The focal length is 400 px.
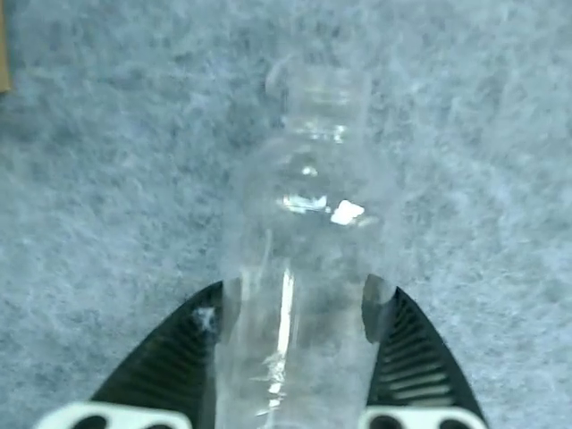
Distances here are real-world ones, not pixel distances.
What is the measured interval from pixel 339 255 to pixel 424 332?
3.0cm

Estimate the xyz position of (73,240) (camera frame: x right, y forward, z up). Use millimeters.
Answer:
(-67, 121, -8)

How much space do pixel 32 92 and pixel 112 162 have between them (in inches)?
1.00

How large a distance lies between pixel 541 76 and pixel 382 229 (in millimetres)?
54

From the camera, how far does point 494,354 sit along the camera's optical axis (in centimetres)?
13.4

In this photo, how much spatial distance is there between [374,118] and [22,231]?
0.107 metres

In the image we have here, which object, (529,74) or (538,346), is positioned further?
(538,346)

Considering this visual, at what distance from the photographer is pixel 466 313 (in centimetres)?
12.8

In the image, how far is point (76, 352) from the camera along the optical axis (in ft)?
0.457

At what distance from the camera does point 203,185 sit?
113mm

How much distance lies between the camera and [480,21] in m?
0.094

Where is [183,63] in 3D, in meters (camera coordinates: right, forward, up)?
(-0.028, 0.100, 0.038)

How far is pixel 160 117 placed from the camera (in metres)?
0.105

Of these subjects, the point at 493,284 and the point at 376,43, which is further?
the point at 493,284

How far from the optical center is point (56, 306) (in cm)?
13.1

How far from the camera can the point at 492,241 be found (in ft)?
0.385
